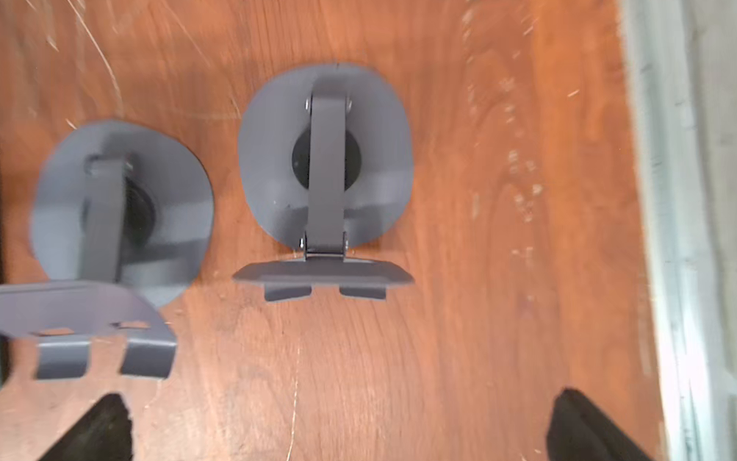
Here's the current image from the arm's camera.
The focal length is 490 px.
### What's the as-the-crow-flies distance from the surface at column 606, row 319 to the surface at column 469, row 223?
0.083 metres

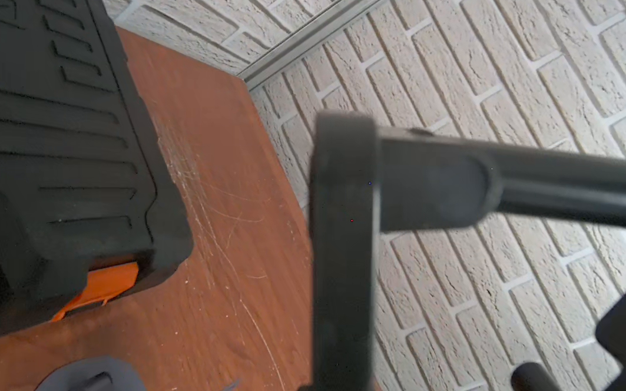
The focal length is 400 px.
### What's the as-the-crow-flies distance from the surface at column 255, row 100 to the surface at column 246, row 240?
0.349 metres

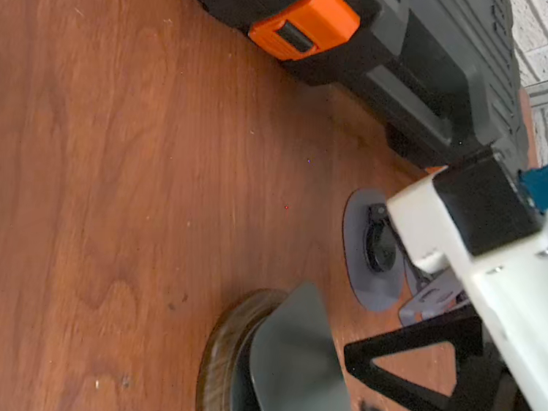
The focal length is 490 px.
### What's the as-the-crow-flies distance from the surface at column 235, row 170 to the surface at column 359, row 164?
0.132 metres

